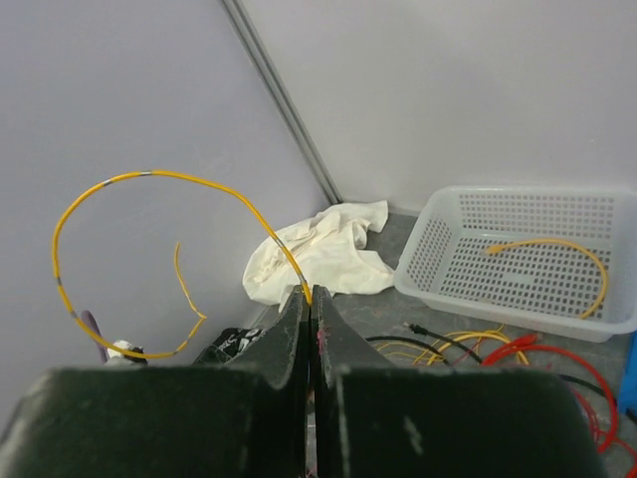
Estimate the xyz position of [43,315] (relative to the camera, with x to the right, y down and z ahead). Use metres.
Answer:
(-0.461, 0.127, 0.648)

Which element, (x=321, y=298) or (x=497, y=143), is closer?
(x=321, y=298)

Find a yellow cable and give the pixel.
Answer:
(156, 173)

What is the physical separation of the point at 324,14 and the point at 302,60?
12.4 cm

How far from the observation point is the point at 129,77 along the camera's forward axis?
2.222 feet

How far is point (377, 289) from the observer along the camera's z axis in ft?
2.606

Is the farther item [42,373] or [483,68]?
[42,373]

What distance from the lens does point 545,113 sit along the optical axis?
23.21 inches

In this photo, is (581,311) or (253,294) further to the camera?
(253,294)

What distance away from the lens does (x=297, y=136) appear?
967 millimetres

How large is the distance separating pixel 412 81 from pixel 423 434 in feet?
2.415

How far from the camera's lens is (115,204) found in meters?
0.701

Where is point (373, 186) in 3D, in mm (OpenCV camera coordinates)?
(143, -133, 977)

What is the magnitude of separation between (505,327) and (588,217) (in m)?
0.236

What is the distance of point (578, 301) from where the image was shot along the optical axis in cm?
61.5

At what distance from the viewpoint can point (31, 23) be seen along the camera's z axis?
0.569 metres

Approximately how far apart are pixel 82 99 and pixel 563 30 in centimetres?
71.9

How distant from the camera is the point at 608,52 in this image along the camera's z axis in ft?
1.602
